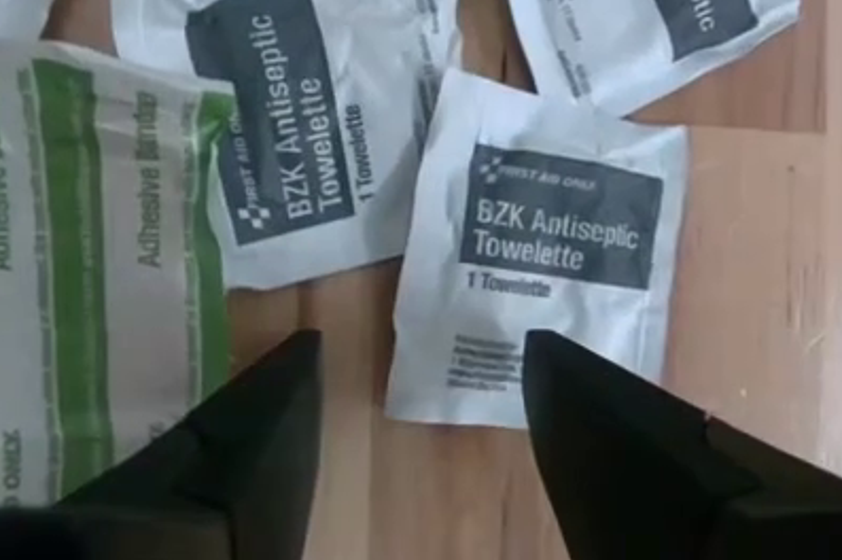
**Question:** To stack the white packet located at (319,18) on top of the green-and-white bandage strip located at (88,130), which way across the picture must the white packet located at (319,18) be moved, right or left?
A. left
B. right
**Answer:** A.

**Question:** Suppose the picture is shown in a mirror. Does the green-striped strip located at (64,81) then appear on the right?
A. no
B. yes
**Answer:** B.

**Question:** Which direction, as seen by the camera, would carry the white packet located at (319,18) away from the green-striped strip located at (64,81) rather than toward it: left or right?
A. left
B. right
**Answer:** B.

